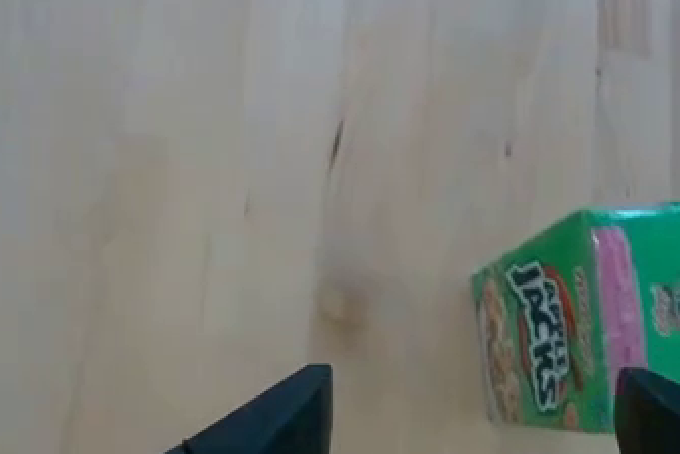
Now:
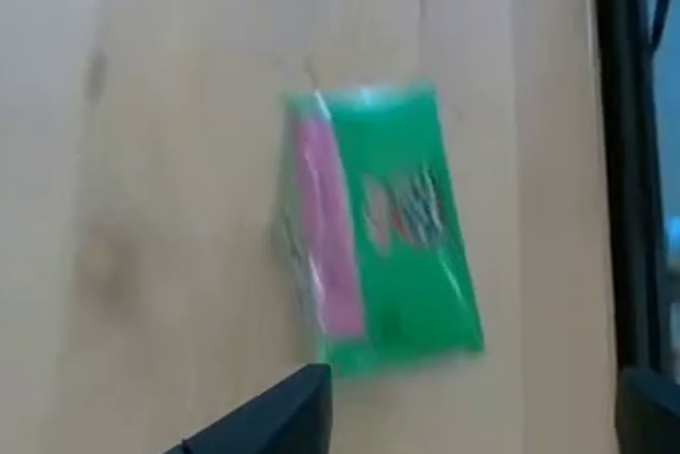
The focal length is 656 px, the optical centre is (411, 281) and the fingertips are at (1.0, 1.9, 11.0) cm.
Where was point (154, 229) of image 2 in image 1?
[377, 281]
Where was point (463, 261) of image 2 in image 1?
out of view
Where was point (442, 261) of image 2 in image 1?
out of view
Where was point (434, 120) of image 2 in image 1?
out of view
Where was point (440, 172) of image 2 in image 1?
out of view
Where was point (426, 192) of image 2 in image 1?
out of view
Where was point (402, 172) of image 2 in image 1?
[674, 275]
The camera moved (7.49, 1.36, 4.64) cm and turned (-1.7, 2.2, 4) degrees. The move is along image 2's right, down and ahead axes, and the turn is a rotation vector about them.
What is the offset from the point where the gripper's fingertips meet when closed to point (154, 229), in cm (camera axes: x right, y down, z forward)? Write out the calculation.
In image 1: (377, 281)
Lens distortion: small
With the camera's turn undone = (377, 281) rotated by (1.7, -2.2, -4) degrees = (351, 265)
Disparity in x = 351 - 154 = 197 px
Pixels from centre = 351 - 411 = -60 px
Depth = (focal length * move right - pixels from centre * move ahead) / disparity = (656 * 7.49 - (-60) * 4.64) / 197 = (4913.44 - (-278.4)) / 197 = 5191.84 / 197 = 26.4 cm
Right of the camera = (x - centre x) * depth / focal length = (154 - 411) * 26.4 / 656 = -10.3 cm
Down from the camera = (y - centre y) * depth / focal length = (229 - 281) * 26.4 / 656 = -2.1 cm
Offset = (right, down, depth) - fingertips = (-10.3, -2.1, 26.4) - (1.0, 1.9, 11.0) = (-11.3, -4.0, 15.4) cm
Would closing now pinch that exact spot? no
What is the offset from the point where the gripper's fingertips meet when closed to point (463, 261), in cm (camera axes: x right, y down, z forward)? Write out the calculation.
In image 1: out of view, so can't triangulate
Depth by eye ~ 16.0 cm
Right of the camera = (x - centre x) * depth / focal length = (463 - 411) * 16.0 / 656 = 1.3 cm
Down from the camera = (y - centre y) * depth / focal length = (261 - 281) * 16.0 / 656 = -0.5 cm
Offset = (right, down, depth) - fingertips = (1.3, -0.5, 16.0) - (1.0, 1.9, 11.0) = (0.3, -2.4, 5.0) cm
Would closing now pinch that exact spot? no
